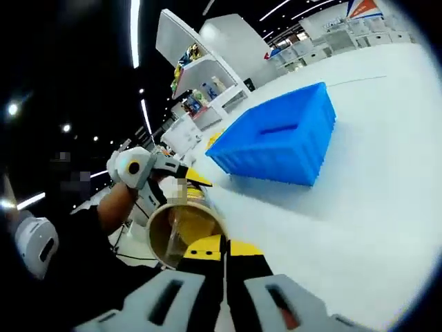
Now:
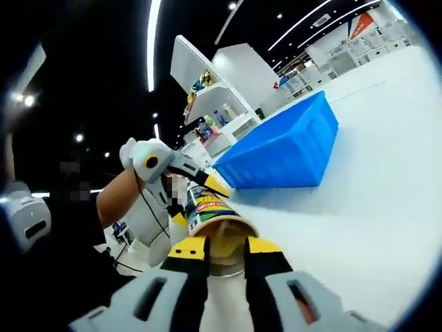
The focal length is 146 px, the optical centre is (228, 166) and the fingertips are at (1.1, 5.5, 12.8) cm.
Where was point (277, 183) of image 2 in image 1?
[272, 176]
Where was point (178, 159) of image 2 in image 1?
[160, 160]
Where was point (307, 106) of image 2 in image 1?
[305, 100]
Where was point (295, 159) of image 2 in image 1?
[291, 161]
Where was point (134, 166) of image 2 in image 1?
[119, 175]
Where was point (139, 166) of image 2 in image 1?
[122, 174]
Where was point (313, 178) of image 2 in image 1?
[308, 179]
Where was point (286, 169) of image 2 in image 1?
[282, 166]
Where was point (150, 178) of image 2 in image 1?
[137, 184]
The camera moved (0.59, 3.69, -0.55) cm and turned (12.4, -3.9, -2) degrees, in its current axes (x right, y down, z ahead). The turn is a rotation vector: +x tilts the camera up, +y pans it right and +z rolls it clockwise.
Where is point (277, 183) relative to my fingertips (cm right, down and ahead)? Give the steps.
Same point in image 1: (272, 176)
Lens distortion: small
Without the rotation = (272, 176) rotated by (-12.4, 3.9, 2) degrees = (284, 211)
Disparity in y = 211 − 183 = 28 px
Pixels from centre = 211 − 166 = 45 px
Depth = (focal length × move down − pixels from centre × move ahead) ÷ disparity = (146 × 3.69 − 45 × (-0.55)) ÷ 28 = (538.74 − (-24.75)) ÷ 28 = 563.49 ÷ 28 = 20.1 cm
Right of the camera ≈ 7.1 cm
Down from the camera ≈ 2.5 cm
From the fingertips = (right, down, depth) − fingertips = (7.1, 2.5, 20.1) − (1.1, 5.5, 12.8) = (6.0, -3.0, 7.3) cm
Between the fingers? no
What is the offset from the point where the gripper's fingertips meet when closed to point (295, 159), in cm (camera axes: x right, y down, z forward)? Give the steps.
Same point in image 1: (291, 161)
Lens distortion: small
Without the rotation = (291, 161) rotated by (-12.4, 3.9, 2) degrees = (304, 196)
Disparity in y = 196 − 159 = 37 px
Pixels from centre = 196 − 166 = 30 px
Depth = (focal length × move down − pixels from centre × move ahead) ÷ disparity = (146 × 3.69 − 30 × (-0.55)) ÷ 37 = (538.74 − (-16.5)) ÷ 37 = 555.24 ÷ 37 = 15.0 cm
Right of the camera ≈ 7.4 cm
Down from the camera ≈ -0.8 cm
From the fingertips = (right, down, depth) − fingertips = (7.4, -0.8, 15.0) − (1.1, 5.5, 12.8) = (6.3, -6.3, 2.2) cm
Between the fingers? no
